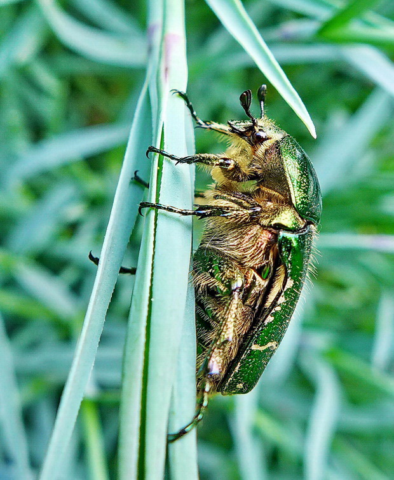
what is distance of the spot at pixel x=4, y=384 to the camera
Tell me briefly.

Approximately 2 in.

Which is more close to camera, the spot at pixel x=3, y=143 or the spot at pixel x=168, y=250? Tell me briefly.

The spot at pixel x=168, y=250 is in front.

